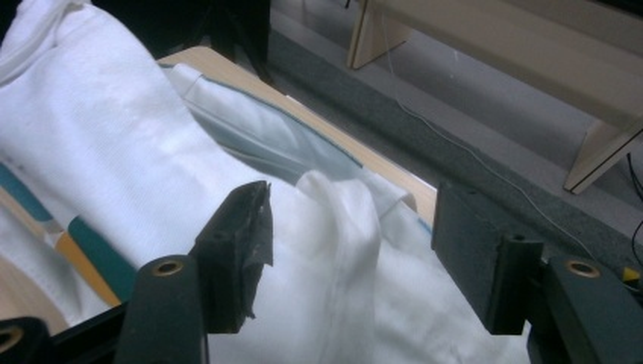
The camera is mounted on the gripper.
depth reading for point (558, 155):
145 cm
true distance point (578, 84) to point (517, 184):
40 cm
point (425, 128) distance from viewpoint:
144 cm
